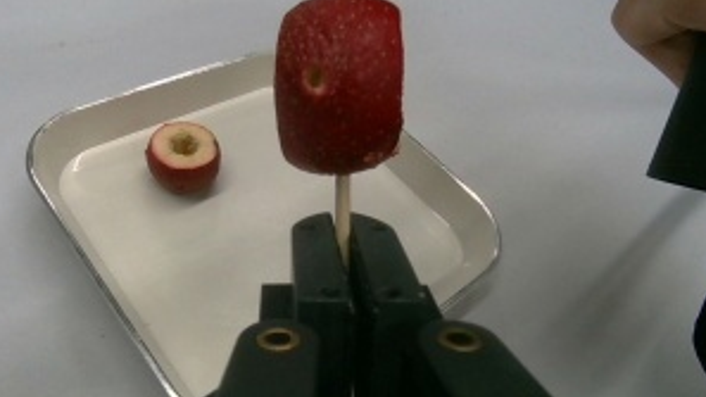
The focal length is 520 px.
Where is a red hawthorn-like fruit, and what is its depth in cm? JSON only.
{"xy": [338, 55], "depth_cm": 8.2}
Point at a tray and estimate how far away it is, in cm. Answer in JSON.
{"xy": [181, 255], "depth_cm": 19.6}
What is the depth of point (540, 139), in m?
0.288
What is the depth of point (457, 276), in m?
0.213
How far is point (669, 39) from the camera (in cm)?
11.2
